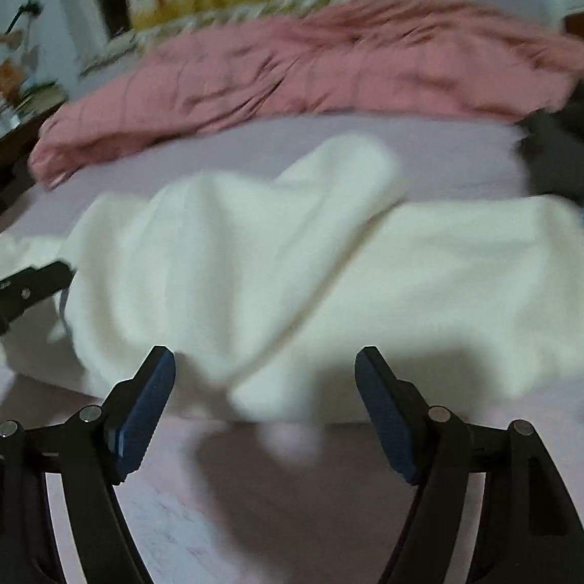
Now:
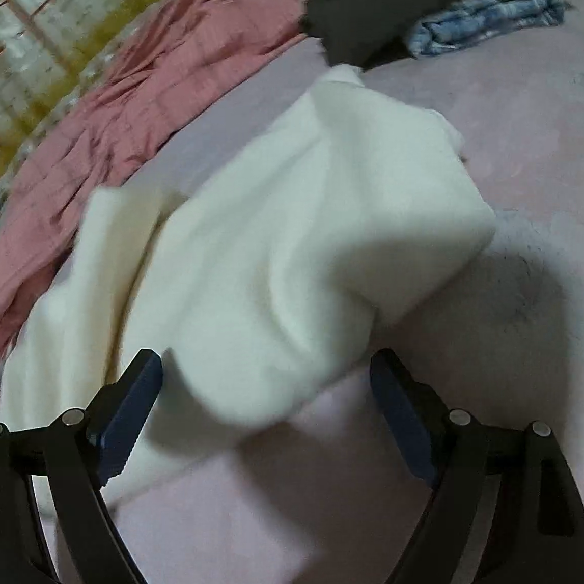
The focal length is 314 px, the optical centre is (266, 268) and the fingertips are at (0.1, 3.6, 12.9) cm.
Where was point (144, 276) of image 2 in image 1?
[364, 247]
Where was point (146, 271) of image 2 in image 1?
[367, 243]
